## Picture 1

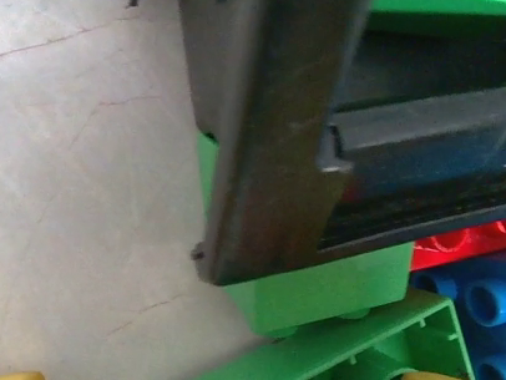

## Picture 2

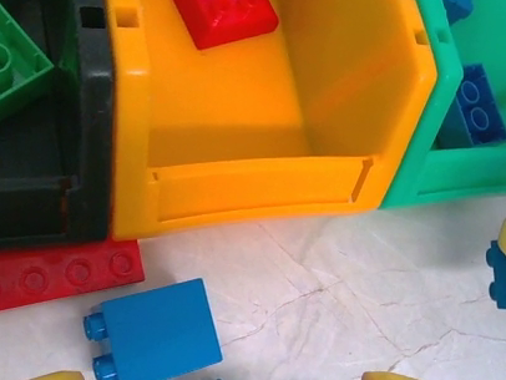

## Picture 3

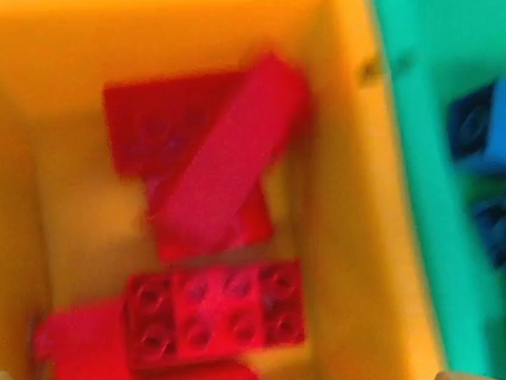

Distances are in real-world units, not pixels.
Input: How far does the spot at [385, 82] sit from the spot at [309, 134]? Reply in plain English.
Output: roughly 4 cm
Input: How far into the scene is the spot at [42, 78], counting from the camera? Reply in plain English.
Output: 15 cm from the camera.
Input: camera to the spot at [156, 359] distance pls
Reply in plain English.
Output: The camera is 16 cm from the spot at [156, 359].
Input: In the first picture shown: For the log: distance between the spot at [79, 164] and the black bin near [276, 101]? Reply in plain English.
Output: Around 6 cm.
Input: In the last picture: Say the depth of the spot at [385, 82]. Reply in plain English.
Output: Looks like 14 cm.
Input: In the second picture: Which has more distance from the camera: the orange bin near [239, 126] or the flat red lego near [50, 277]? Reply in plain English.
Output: The more distant is the orange bin.
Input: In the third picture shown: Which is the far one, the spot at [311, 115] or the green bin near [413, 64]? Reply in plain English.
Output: Farther: the spot at [311, 115]
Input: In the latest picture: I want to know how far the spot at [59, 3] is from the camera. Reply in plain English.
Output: Around 12 cm.
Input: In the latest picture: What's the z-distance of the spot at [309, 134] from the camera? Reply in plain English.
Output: It's about 17 cm away.
